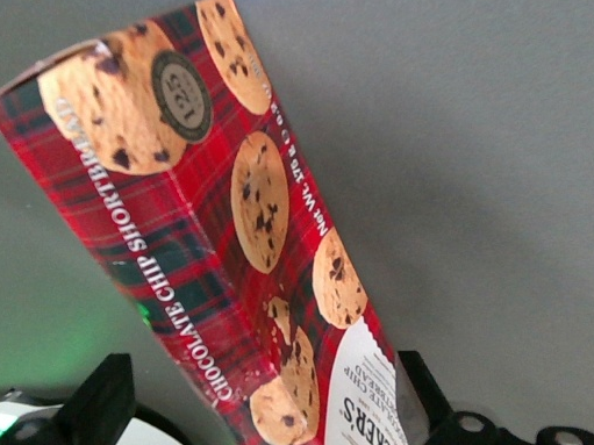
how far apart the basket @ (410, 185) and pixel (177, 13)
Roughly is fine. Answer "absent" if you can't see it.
absent

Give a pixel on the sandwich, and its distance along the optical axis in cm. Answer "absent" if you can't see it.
absent

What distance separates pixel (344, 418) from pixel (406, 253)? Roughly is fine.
8 centimetres

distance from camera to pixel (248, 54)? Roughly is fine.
16 centimetres

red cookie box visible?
yes

